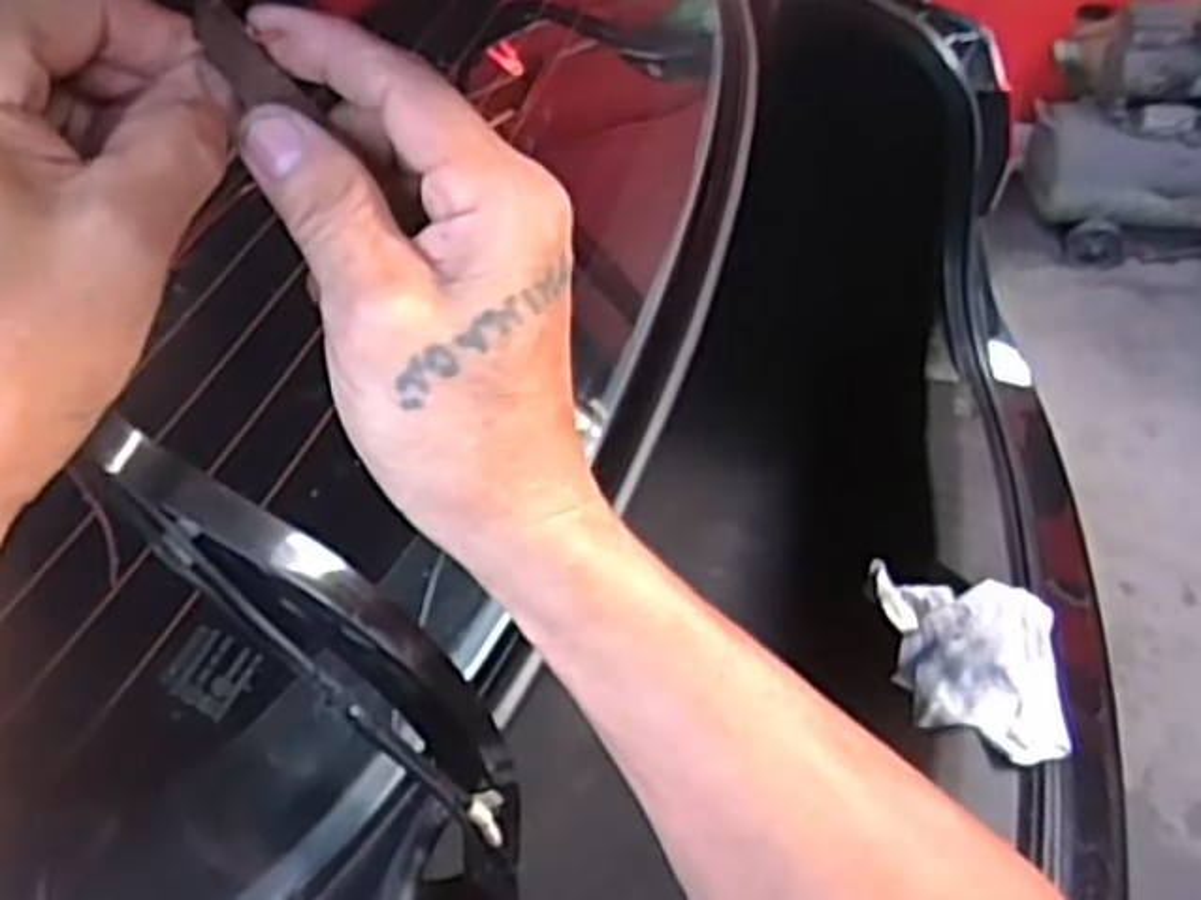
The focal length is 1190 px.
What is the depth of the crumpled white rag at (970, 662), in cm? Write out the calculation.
Opposite edges: (1012, 586), (1012, 764)
Physical size ≈ 16.3 cm
Size in pixels = 764 - 586 = 178 px
Distance = focal length × physical size / size in pixels = 1190 × 16.3 / 178 = 109.0 cm
